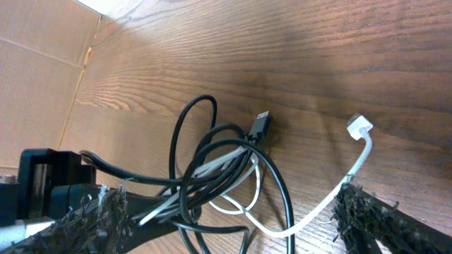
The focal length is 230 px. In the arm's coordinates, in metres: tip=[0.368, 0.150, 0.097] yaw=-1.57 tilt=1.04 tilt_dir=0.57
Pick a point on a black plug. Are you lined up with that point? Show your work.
Black plug: at (259, 128)
Where the gripper would land if lowered vertically: (322, 213)
Error right in the picture ≈ -0.032 m
Error up in the picture ≈ 0.068 m
Picture right, in the arm's axes = (cos(yaw), sin(yaw)) = (cos(-1.57), sin(-1.57)) = (0.001, -1.000)
Picture up, in the arm's axes = (-sin(yaw), cos(yaw)) = (1.000, 0.001)
Move = error right * picture right + error up * picture up = -0.032 * (0.001, -1.000) + 0.068 * (1.000, 0.001) = (0.068, 0.032) m
New position = tip + move = (0.368, 0.150) + (0.068, 0.032) = (0.436, 0.182) m
Length of the move = sqrt(0.068^2 + 0.032^2) = 0.075 m
Lined up (within 0.02 m)? 0.075 >= 0.02, so no
